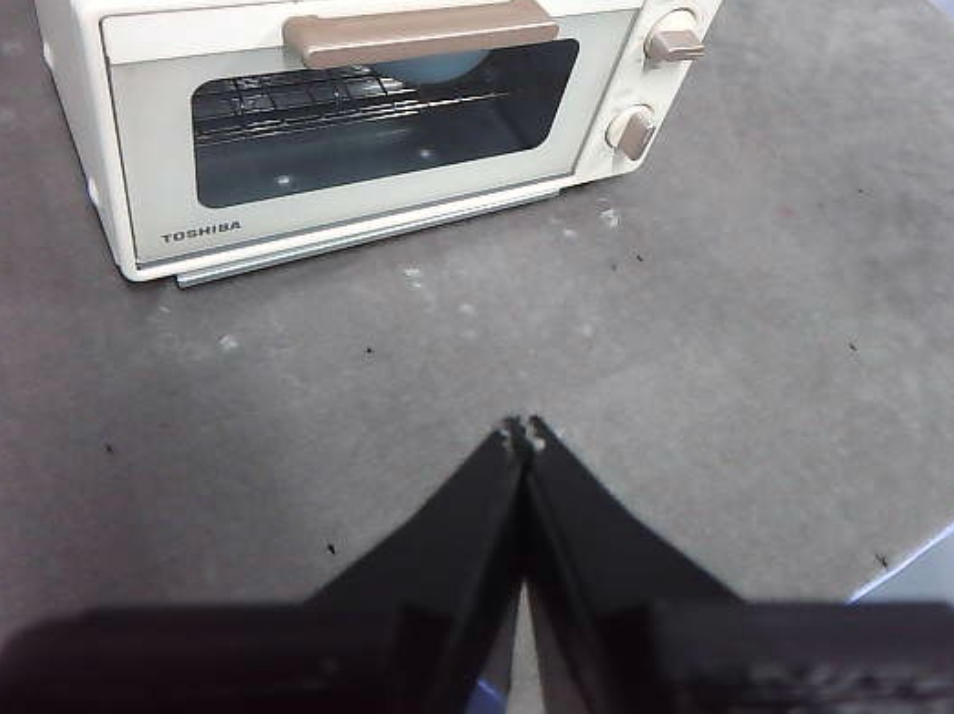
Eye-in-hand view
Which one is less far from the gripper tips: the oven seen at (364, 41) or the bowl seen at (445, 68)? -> It's the oven that's closer.
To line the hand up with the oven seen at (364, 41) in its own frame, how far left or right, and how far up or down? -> Move the gripper 0.072 m to the left and 0.039 m up.
